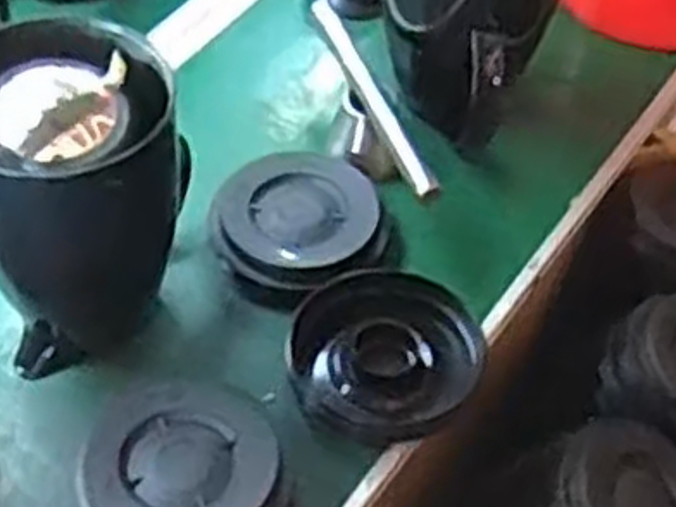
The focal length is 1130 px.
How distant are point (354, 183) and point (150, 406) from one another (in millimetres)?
233

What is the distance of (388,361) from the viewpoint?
724mm

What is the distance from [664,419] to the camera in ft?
2.598

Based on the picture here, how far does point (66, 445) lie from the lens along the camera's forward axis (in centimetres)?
68.2

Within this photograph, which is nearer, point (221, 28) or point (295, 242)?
point (295, 242)

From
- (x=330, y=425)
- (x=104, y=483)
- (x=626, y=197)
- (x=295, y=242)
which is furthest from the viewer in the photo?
(x=626, y=197)

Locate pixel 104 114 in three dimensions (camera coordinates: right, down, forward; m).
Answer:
(-0.132, -0.078, 0.644)

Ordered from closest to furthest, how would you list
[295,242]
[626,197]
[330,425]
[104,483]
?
[104,483]
[330,425]
[295,242]
[626,197]

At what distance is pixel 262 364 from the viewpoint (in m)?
0.733

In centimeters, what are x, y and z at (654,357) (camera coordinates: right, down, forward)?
(22.1, 7.3, 79.5)

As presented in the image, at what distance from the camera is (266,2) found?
3.242 feet

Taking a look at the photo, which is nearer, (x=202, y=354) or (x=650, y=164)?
(x=202, y=354)

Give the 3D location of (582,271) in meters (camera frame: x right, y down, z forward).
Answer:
(0.190, 0.015, 0.892)

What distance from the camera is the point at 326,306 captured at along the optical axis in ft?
2.427

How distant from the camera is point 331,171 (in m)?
0.798

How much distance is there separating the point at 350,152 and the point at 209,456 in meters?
0.294

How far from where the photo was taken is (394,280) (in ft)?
2.481

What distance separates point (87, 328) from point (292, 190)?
182 millimetres

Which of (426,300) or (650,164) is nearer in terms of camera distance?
(426,300)

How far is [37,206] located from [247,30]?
1.243 feet

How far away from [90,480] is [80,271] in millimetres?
130

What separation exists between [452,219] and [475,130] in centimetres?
6.4

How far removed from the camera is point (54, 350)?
71.6 centimetres
